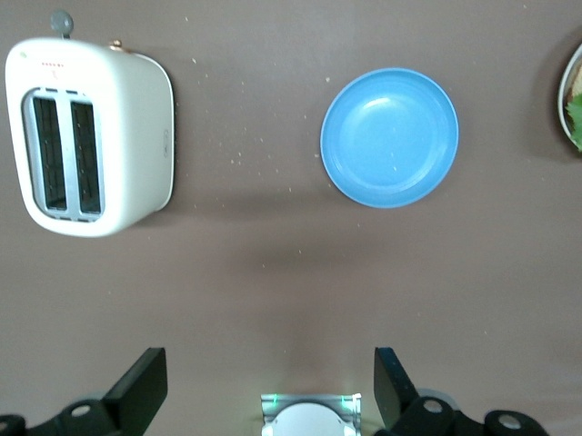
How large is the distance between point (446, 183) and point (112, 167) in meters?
0.47

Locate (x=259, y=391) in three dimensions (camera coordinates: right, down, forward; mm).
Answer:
(-67, 332, 687)

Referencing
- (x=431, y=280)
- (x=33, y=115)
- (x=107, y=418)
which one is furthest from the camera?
(x=431, y=280)

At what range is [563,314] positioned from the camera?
23.87 inches

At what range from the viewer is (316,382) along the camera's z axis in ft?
2.22

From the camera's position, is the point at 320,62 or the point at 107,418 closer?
the point at 107,418

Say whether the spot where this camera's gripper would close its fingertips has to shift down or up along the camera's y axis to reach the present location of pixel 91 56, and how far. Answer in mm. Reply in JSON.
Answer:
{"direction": "up", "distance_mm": 236}

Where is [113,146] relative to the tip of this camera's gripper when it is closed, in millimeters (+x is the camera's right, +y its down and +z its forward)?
(-191, -146, 227)

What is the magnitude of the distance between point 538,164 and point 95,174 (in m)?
0.63

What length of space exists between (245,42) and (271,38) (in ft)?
0.12

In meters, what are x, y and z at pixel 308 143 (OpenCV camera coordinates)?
(0.022, -0.119, 0.540)

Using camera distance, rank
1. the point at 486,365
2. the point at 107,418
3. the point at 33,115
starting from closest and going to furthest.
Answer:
the point at 107,418 → the point at 33,115 → the point at 486,365

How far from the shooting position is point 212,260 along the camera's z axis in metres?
0.61

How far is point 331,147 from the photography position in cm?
52.8

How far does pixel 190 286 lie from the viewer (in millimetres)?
625

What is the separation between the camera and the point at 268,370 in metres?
0.67

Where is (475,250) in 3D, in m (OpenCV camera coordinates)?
(0.299, 0.047, 0.579)

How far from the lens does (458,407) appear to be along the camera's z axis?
0.68 metres

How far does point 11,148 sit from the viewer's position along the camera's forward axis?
56.2cm

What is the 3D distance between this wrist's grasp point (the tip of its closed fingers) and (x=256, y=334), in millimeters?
510

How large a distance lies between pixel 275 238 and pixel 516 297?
42.5cm

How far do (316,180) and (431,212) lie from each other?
0.630 ft

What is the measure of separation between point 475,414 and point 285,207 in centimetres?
55.2

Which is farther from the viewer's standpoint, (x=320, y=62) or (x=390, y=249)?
(x=390, y=249)

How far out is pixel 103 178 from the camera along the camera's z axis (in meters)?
0.40

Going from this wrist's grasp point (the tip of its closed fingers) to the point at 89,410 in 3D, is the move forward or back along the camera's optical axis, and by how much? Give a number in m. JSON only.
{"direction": "back", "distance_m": 0.060}
